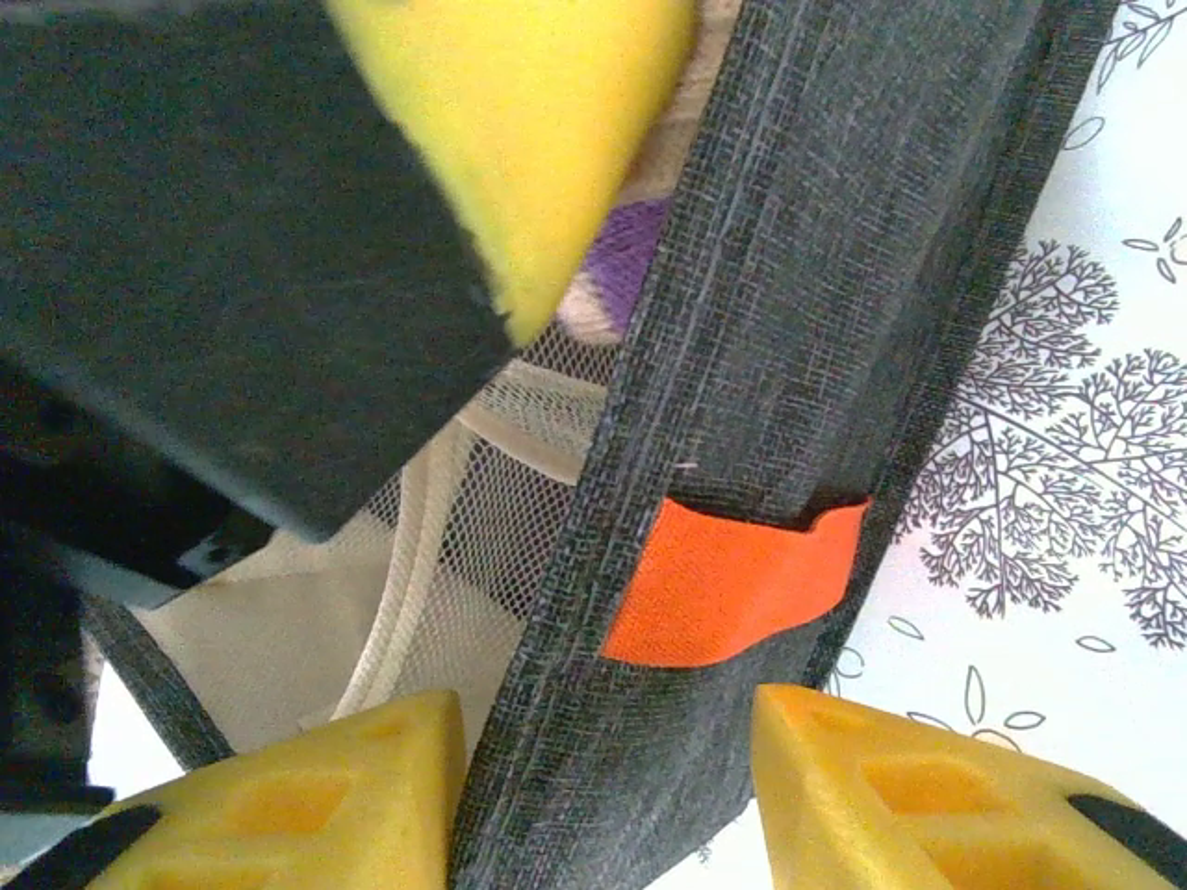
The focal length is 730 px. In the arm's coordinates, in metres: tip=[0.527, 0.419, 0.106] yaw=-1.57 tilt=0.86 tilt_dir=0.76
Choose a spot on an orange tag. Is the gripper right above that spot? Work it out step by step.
Orange tag: pixel (735, 581)
Going straight down, the gripper lands at: (608, 720)
Offset right in the picture ≈ 0.016 m
Offset up in the picture ≈ 0.017 m
Picture right, in the arm's axes = (cos(yaw), sin(yaw)) = (cos(-1.57), sin(-1.57)) = (0.001, -1.000)
Picture up, in the arm's axes = (-sin(yaw), cos(yaw)) = (1.000, 0.001)
Move = offset right * picture right + offset up * picture up = 0.016 * (0.001, -1.000) + 0.017 * (1.000, 0.001) = (0.017, -0.016) m
Goal = tip + move = (0.527, 0.419) + (0.017, -0.016) = (0.544, 0.403) m
Distance to move = sqrt(0.017^2 + (-0.016)^2) = 0.023 m
Lined up (within 0.02 m)? 0.023 >= 0.02, so no
